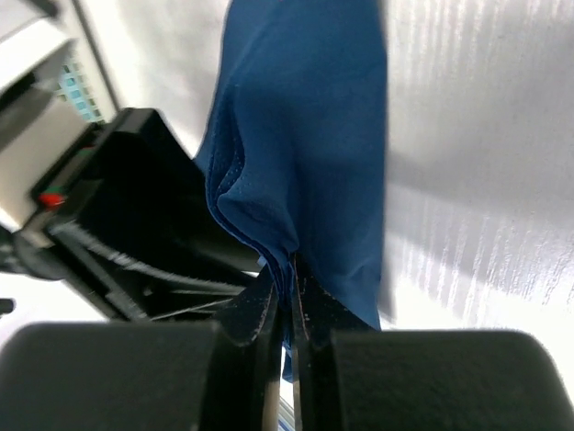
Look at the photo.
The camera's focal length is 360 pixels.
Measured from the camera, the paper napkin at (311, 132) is 5.6 inches away.
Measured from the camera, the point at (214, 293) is 6.9 inches away.
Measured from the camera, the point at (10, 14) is 4.2 inches away.
